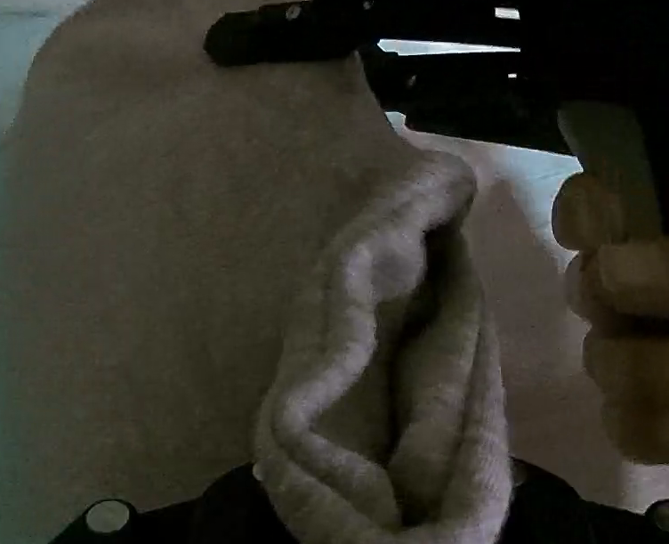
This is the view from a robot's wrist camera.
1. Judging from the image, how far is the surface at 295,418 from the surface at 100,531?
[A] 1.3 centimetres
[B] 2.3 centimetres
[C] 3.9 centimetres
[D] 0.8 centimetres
C
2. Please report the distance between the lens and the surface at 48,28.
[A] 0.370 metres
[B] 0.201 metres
A
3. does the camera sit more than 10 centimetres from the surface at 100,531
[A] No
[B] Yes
A
